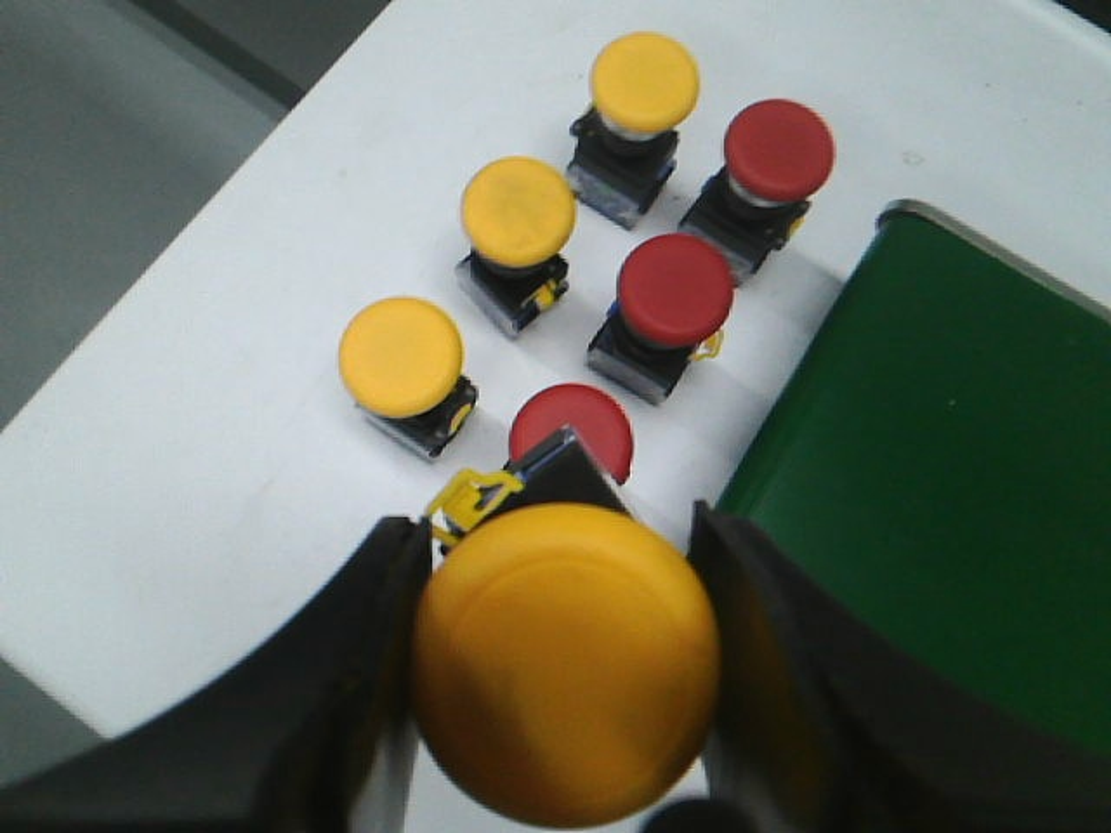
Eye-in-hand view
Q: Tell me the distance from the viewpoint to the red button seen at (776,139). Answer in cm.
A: 29.0
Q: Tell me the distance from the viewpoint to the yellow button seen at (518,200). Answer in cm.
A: 27.8
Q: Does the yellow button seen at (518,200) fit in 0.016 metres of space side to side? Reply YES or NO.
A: NO
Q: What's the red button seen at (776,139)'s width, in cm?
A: 3.7
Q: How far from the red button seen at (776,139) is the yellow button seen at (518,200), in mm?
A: 91
